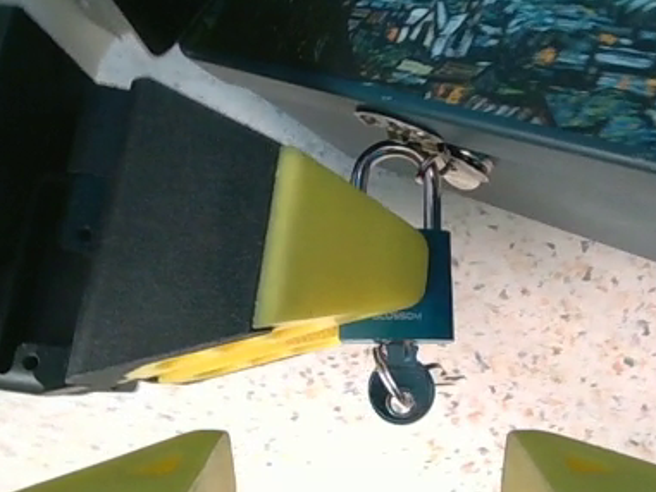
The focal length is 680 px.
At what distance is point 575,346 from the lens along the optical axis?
7.79 inches

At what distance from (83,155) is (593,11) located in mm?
101

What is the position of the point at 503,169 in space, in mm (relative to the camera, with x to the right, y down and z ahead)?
(37, -16, 141)

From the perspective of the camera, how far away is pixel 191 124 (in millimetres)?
131

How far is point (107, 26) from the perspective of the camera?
0.563 feet

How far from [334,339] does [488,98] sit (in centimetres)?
6.3

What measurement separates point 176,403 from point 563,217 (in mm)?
195

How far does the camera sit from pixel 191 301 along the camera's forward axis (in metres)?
0.12

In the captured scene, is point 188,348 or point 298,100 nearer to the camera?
point 188,348

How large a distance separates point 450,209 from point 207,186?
0.396 ft

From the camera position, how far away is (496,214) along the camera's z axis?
0.22 meters

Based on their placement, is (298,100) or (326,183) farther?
(298,100)

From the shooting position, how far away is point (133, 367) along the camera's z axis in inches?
4.97

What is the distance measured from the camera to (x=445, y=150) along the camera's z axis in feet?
0.47

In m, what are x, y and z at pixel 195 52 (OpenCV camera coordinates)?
(-0.036, -0.053, 0.183)

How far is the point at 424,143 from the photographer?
0.481ft

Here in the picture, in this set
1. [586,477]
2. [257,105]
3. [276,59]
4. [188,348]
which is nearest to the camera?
[586,477]

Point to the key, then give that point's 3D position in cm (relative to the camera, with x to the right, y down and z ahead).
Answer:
(398,391), at (1.5, 3.0, 14.3)

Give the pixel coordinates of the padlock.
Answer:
[439,289]
